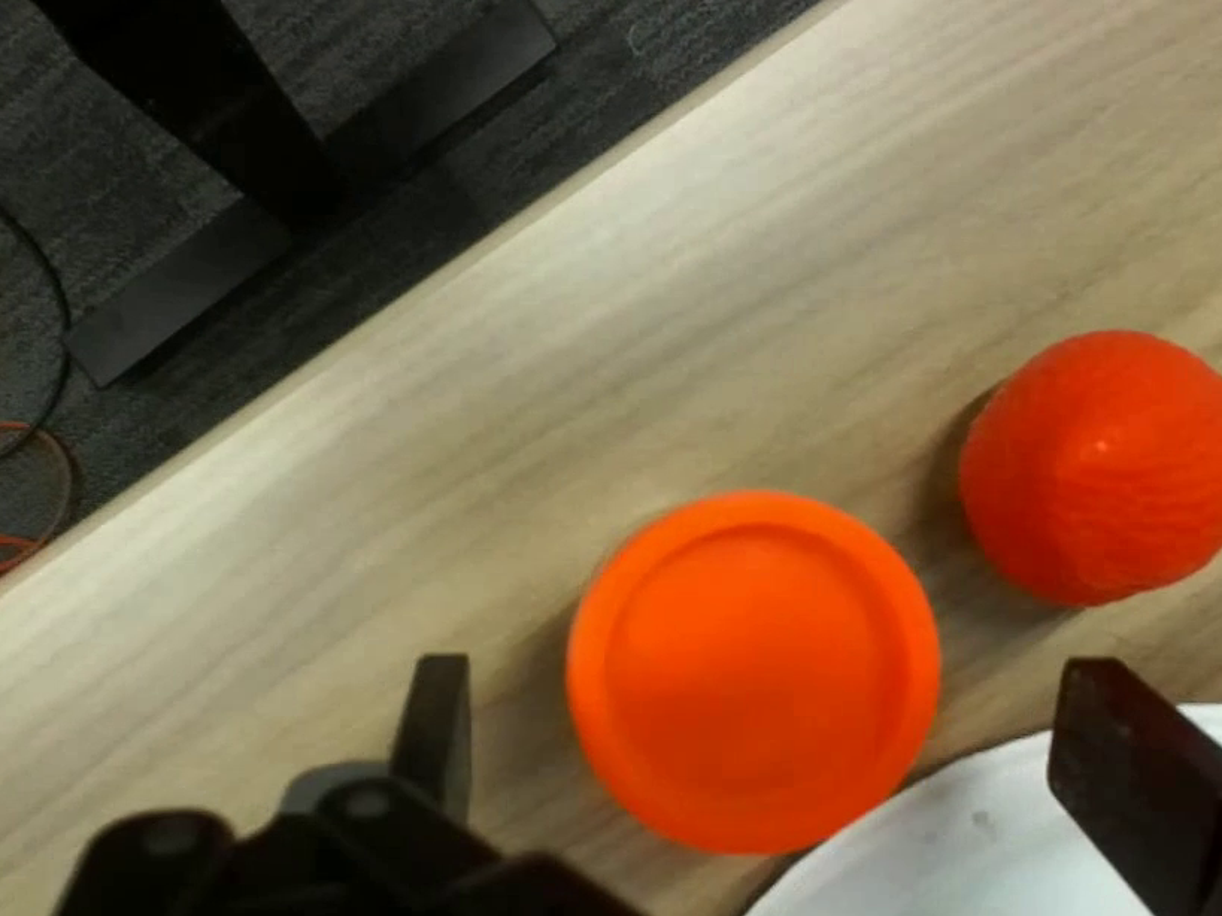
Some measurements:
Give your best guess for how wide the lid at (751, 636) is.
A: 5.1 cm B: 2.7 cm
A
Please tell me the depth of the lid at (751, 636) as seen from the camera.
A: 15.2 cm B: 26.7 cm C: 82.4 cm D: 46.9 cm
A
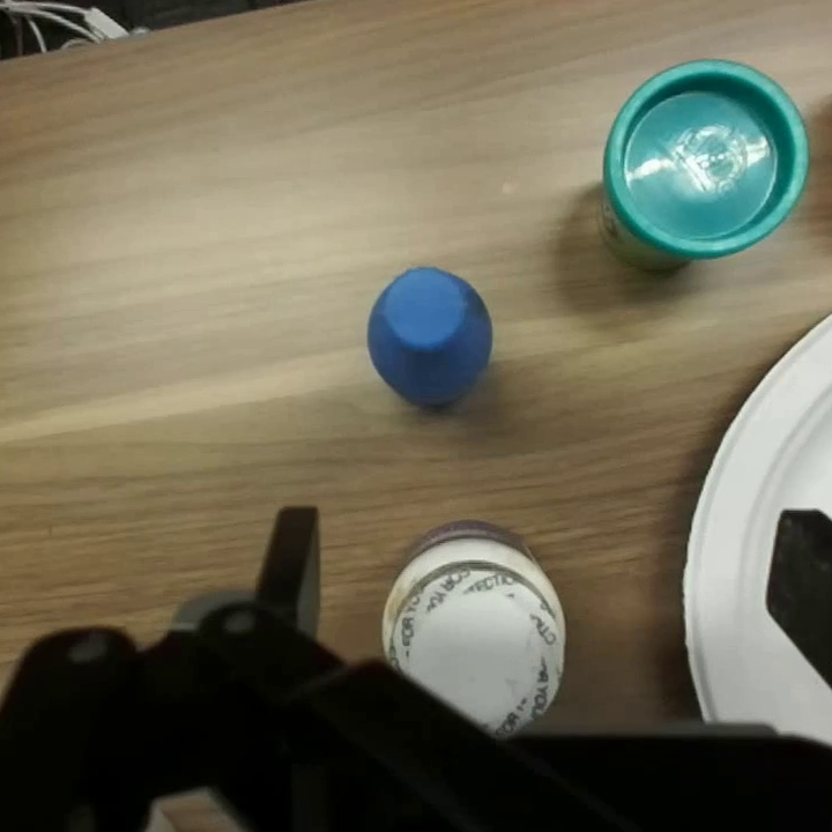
Give your best guess for how wide the teal-lidded cup at (705, 146) is.
A: 5.1 cm B: 1.2 cm C: 2.4 cm
A
Please tell me the depth of the teal-lidded cup at (705, 146) as seen from the camera.
A: 31.9 cm B: 22.0 cm
B
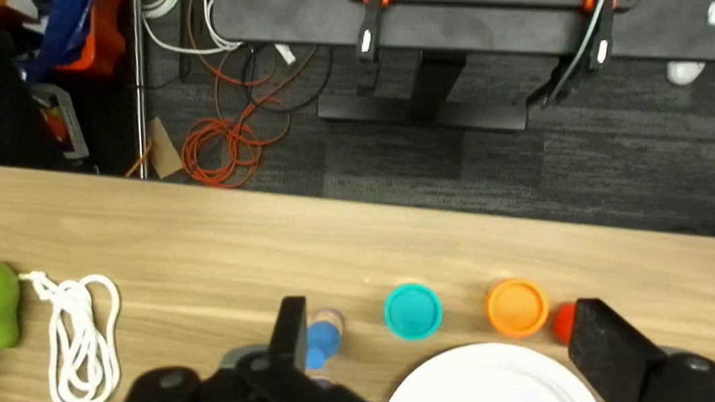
Please tell me the depth of the white plate at (494, 384) as seen from the camera.
A: 30.6 cm B: 48.9 cm
B
